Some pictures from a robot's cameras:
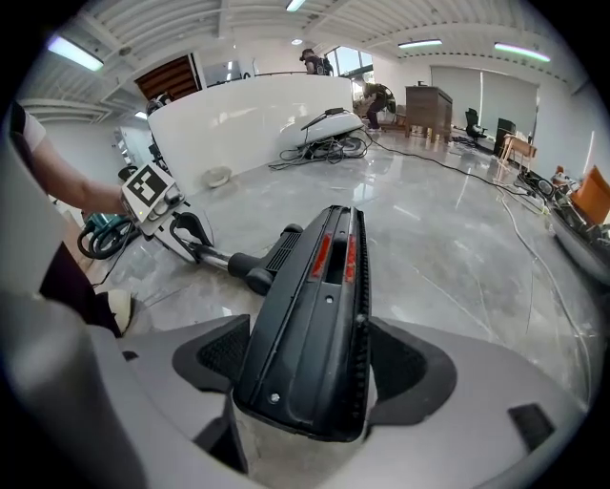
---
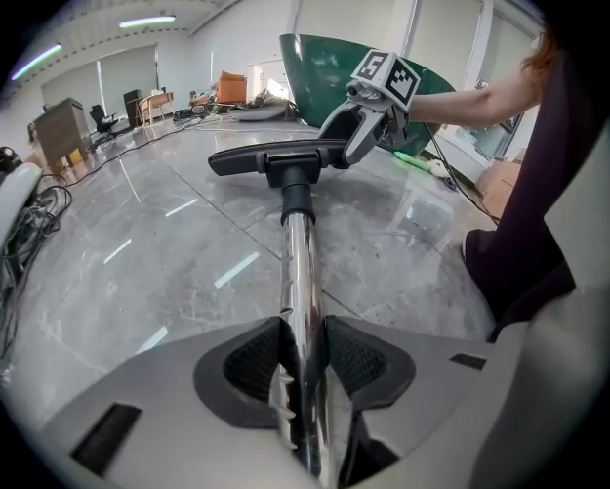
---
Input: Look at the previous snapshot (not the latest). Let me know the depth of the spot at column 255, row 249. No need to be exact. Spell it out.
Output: Twenty-seven centimetres.
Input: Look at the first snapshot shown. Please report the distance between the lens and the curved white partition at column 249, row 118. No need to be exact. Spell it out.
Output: Sixty-seven centimetres.
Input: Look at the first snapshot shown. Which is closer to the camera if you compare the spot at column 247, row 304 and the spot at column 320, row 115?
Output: The spot at column 247, row 304.
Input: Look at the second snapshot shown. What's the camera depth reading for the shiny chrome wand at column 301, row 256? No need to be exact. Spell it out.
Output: Twelve centimetres.
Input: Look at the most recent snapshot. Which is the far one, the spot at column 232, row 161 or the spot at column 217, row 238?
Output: The spot at column 232, row 161.
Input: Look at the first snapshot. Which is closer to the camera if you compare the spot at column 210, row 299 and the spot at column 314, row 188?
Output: The spot at column 210, row 299.
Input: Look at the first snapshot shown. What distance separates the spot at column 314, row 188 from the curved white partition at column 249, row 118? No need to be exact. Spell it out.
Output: Seventy-three centimetres.
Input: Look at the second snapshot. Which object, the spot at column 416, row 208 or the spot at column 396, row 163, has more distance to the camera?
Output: The spot at column 396, row 163.
